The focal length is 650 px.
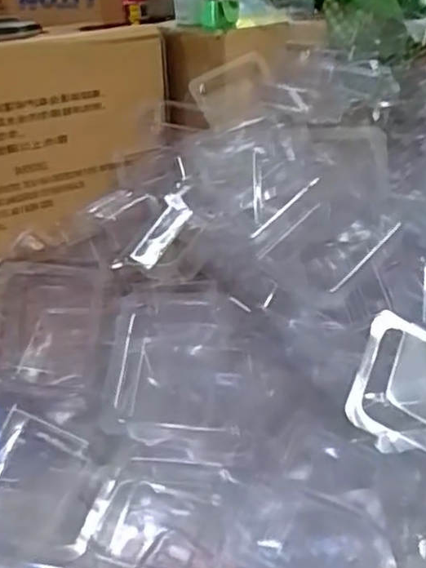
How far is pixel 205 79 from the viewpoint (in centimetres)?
55.6

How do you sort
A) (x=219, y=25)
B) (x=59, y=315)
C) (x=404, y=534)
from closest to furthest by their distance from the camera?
(x=404, y=534) < (x=59, y=315) < (x=219, y=25)

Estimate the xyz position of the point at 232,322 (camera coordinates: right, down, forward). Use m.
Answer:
(0.013, 0.026, 0.446)

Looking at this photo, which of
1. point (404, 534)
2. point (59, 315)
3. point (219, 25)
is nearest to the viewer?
point (404, 534)

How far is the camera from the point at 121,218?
1.616 ft

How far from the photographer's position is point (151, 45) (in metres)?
0.577

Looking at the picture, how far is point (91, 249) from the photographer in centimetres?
51.7

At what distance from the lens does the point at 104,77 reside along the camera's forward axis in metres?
0.558

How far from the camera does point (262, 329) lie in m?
0.445

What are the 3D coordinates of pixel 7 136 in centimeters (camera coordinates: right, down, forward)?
(-17.2, -12.4, 53.3)

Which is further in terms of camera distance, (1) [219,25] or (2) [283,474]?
(1) [219,25]

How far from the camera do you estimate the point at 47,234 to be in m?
0.569

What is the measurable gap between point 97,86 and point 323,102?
0.641ft

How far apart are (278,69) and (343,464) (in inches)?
13.93

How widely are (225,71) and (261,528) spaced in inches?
14.46

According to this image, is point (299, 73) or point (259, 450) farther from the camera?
point (299, 73)

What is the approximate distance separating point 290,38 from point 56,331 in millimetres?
324

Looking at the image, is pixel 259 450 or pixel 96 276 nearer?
pixel 259 450

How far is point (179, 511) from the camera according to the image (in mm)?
394

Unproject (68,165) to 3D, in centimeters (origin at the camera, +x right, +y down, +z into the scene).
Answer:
(-13.0, -10.7, 57.6)

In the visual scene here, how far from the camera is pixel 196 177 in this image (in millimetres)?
479

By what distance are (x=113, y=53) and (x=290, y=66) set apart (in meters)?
0.161

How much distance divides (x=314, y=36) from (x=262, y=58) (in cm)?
5.4
